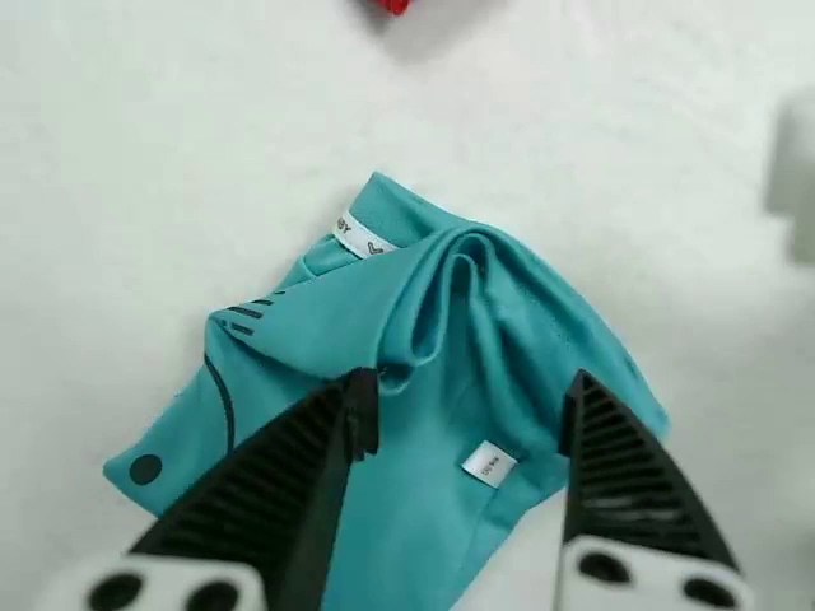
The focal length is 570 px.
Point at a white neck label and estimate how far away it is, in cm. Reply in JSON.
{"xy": [488, 463], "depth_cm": 22.4}
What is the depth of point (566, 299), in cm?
21.1
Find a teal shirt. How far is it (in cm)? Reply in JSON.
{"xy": [414, 541], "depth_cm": 21.1}
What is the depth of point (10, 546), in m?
0.264
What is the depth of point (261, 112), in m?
0.258
